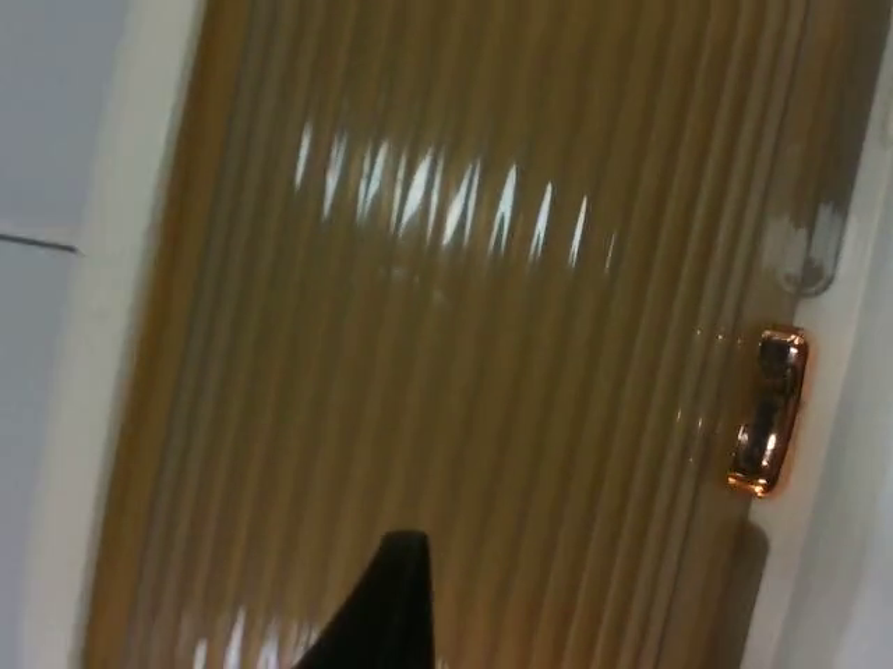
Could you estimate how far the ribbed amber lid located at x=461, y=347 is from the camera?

Roughly 23 centimetres.

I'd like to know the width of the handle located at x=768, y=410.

Roughly 1 centimetre.

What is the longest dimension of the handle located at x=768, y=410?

Roughly 4 centimetres.

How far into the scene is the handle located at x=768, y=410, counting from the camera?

Roughly 22 centimetres.

